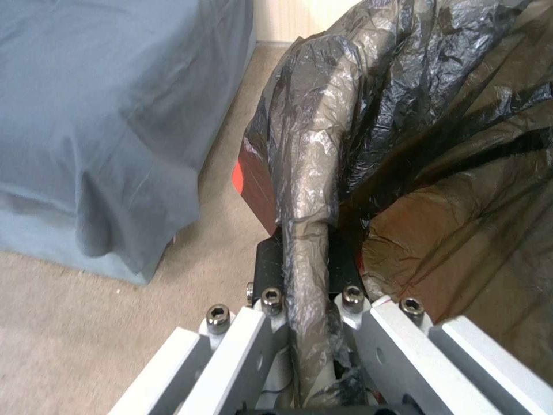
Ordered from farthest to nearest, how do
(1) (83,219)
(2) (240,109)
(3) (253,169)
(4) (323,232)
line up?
(2) (240,109) > (1) (83,219) > (3) (253,169) > (4) (323,232)

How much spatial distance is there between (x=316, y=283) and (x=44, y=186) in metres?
0.401

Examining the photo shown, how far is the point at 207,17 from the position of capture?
0.530m

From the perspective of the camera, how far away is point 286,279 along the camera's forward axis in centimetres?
10.9

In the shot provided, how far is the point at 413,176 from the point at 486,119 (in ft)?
0.150

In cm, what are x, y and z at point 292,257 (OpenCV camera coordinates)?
(0.6, 1.4, 10.8)

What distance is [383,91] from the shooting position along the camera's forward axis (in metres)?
0.136

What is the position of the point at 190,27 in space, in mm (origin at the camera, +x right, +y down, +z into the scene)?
(-146, -233, 478)

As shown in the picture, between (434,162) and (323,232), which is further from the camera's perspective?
(434,162)

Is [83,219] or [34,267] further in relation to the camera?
[34,267]

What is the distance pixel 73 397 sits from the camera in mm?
457

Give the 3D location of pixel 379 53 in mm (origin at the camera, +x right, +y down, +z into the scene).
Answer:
(47, -53, 127)

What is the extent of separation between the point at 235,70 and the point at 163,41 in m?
0.273

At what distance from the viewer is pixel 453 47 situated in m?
0.127

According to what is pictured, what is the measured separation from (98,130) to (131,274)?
0.258 meters

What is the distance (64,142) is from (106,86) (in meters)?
0.074

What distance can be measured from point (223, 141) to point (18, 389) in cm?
54.3

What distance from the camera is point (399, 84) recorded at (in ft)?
0.438

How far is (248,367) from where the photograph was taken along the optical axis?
3.12 inches

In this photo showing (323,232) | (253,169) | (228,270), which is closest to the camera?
(323,232)

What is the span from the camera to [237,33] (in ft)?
2.219

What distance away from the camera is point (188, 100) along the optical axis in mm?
476

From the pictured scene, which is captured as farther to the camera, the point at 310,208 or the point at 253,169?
the point at 253,169
